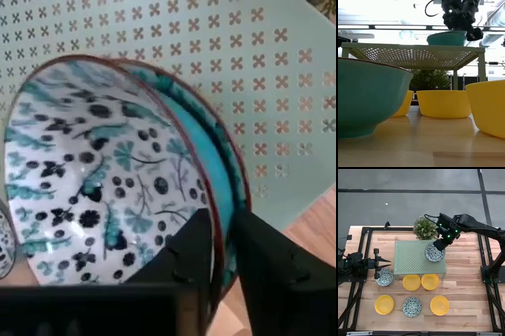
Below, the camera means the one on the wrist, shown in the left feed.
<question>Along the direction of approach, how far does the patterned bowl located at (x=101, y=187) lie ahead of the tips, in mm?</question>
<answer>Roughly 49 millimetres.</answer>
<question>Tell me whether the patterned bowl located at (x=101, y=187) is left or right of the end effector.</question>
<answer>Left.</answer>
